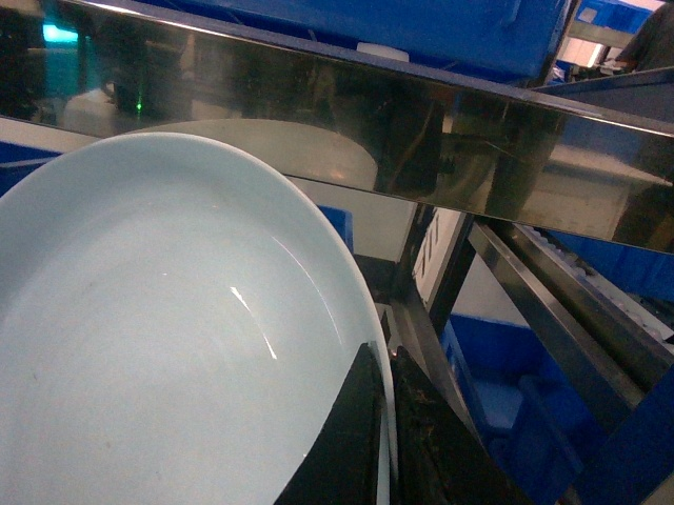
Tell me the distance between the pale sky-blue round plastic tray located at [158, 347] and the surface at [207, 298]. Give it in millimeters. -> Approximately 21 millimeters
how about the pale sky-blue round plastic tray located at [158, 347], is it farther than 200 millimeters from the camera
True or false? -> False
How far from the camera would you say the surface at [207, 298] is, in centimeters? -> Approximately 12.9 centimeters
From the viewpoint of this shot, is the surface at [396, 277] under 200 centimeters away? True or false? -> True
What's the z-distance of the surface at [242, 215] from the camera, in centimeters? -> Approximately 12.3 centimeters
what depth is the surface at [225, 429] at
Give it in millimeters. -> Approximately 115 millimeters
